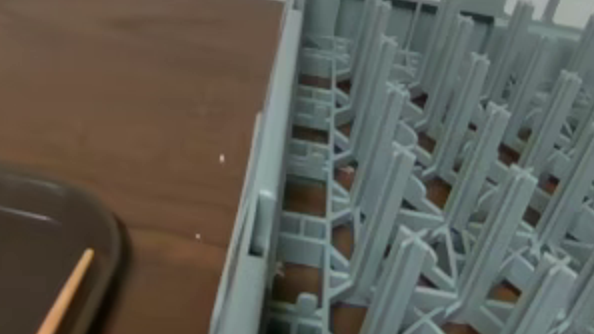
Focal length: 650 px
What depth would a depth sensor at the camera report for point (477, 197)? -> Around 35.1 cm.
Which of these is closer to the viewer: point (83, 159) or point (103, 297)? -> That's point (103, 297).
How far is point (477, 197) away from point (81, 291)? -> They're about 20.4 cm apart.
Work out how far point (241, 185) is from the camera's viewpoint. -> Depth: 38.3 cm.
